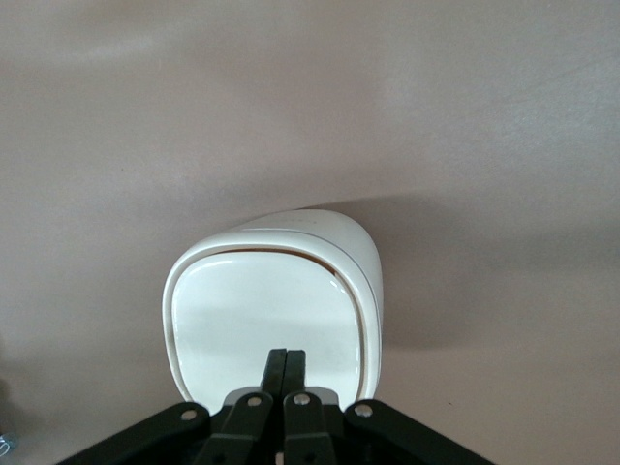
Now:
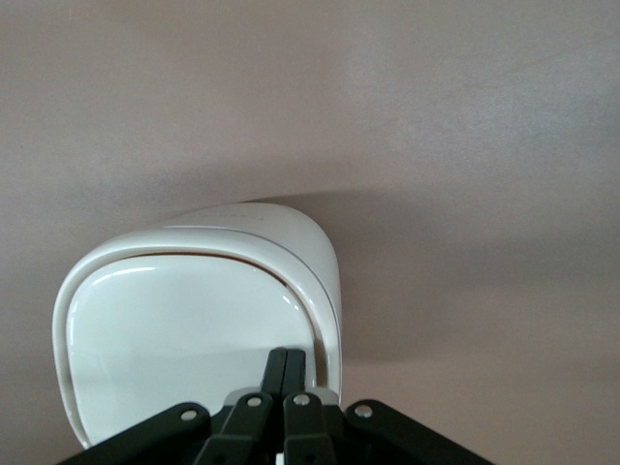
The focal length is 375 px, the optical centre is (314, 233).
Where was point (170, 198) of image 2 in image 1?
[238, 207]
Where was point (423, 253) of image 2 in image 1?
[458, 251]
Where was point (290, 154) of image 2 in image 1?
[337, 167]
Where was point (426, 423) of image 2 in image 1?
[465, 406]
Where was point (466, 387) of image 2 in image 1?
[502, 373]
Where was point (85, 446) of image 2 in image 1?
[187, 396]
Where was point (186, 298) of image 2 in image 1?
[262, 284]
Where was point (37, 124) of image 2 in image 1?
[133, 151]
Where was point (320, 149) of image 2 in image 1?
[363, 162]
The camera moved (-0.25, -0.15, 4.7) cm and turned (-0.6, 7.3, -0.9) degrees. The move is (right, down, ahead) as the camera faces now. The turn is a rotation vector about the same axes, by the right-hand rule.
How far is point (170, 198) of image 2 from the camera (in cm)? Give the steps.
Same point in image 1: (238, 207)
Lens distortion: small
Without the rotation = (238, 207) rotated by (0.6, -7.3, 0.9) degrees = (187, 200)
Shift in x = 187 - 170 = 17 px
Pixels from centre = 187 - 314 = -127 px
Depth = (focal length * move right - pixels from centre * move ahead) / shift = (375 * (-0.25) - (-127) * 4.7) / 17 = (-93.75 - (-596.9)) / 17 = 503.15 / 17 = 29.6 cm
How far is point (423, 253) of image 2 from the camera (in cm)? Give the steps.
Same point in image 1: (458, 251)
Lens distortion: small
Without the rotation = (458, 251) rotated by (0.6, -7.3, 0.9) degrees = (405, 248)
Shift in x = 405 - 423 = -18 px
Pixels from centre = 405 - 314 = 91 px
Depth = (focal length * move right - pixels from centre * move ahead) / shift = (375 * (-0.25) - 91 * 4.7) / (-18) = (-93.75 - 427.7) / (-18) = -521.45 / (-18) = 29.0 cm
